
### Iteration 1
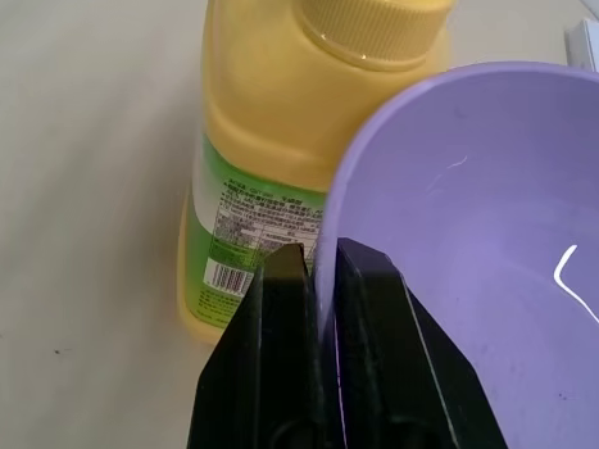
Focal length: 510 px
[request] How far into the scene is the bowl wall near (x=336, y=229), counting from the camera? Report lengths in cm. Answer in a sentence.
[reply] That's 8.5 cm.
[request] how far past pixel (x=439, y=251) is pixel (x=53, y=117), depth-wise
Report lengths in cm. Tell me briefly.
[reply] by 13.3 cm
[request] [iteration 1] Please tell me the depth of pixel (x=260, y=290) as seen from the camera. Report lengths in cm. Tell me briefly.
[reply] Around 7.3 cm.
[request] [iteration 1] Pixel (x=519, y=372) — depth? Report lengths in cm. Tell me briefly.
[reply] Depth: 13.4 cm.

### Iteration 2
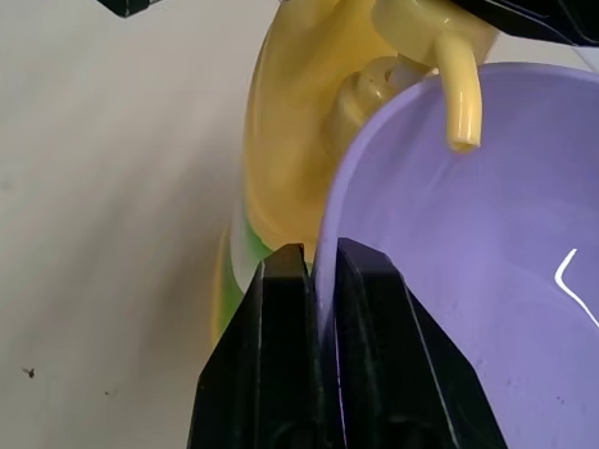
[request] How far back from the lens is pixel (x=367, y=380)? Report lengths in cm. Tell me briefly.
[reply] 6.4 cm or so.
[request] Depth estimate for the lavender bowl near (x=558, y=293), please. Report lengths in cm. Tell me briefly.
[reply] 14.0 cm or so.
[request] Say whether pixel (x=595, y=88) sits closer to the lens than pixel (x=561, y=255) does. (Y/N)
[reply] Y
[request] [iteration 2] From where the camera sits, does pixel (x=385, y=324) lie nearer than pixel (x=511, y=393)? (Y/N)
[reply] Y
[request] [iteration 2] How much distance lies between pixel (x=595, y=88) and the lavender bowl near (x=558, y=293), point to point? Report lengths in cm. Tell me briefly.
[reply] Roughly 5.5 cm in a straight line.
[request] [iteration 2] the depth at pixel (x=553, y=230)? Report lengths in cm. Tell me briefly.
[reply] Depth: 14.0 cm.
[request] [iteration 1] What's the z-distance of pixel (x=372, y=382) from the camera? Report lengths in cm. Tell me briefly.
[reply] Depth: 6.2 cm.
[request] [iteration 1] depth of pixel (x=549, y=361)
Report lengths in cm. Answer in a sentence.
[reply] That's 13.7 cm.
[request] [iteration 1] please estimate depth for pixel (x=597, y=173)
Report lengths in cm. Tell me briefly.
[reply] Approximately 14.0 cm.
